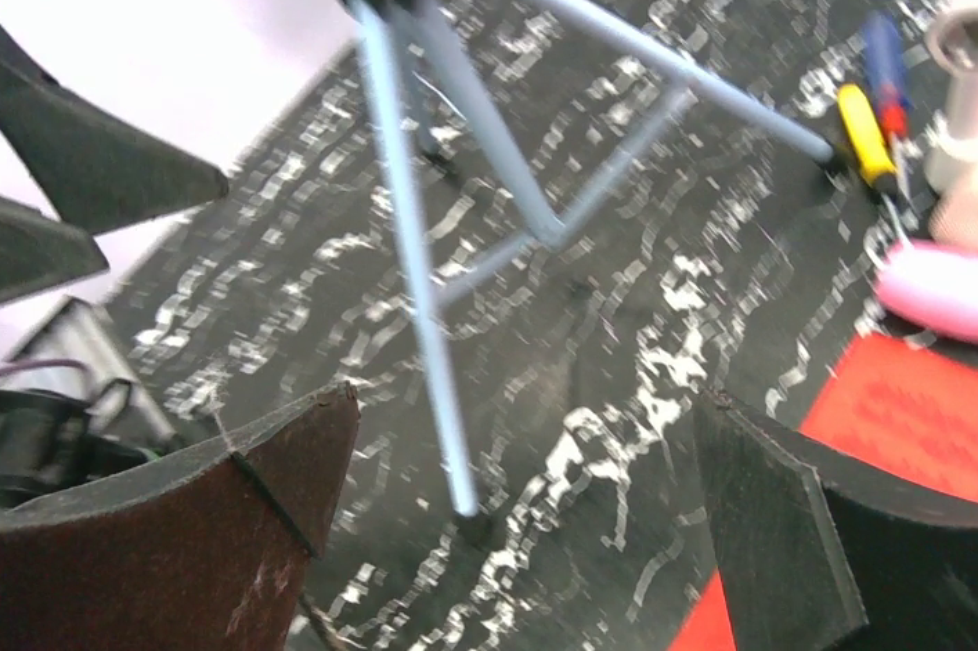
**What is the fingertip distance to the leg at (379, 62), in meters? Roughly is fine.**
Right now, the leg at (379, 62) is 0.19 m from the gripper tips.

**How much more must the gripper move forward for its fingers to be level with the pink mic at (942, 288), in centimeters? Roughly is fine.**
The gripper's remaining advance to be level with the pink mic at (942, 288) is 14 cm.

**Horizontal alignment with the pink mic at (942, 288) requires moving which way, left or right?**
Aligning the TCP with the pink mic at (942, 288) requires a shift to the right.

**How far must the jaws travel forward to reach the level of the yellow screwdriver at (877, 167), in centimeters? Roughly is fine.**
The approach-axis offset between the TCP and the yellow screwdriver at (877, 167) is 25 cm.

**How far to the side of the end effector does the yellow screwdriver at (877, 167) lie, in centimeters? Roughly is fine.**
The TCP must translate sideways to align with the yellow screwdriver at (877, 167), by 23 cm to the right.

